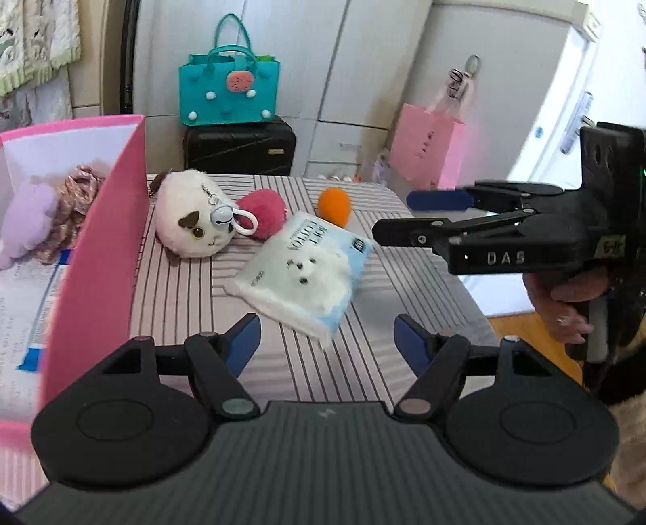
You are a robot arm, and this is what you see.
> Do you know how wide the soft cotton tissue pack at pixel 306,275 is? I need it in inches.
Just about 3.6 inches.
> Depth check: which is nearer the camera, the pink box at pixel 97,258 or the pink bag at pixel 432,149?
Should be the pink box.
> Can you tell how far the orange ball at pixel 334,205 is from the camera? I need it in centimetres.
Around 33.3 centimetres.
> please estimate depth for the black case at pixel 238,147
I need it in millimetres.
Estimated at 806 millimetres.
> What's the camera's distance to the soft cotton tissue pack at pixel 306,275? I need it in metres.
Roughly 0.250 metres from the viewpoint.
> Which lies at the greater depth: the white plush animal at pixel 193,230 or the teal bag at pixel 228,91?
It would be the teal bag.
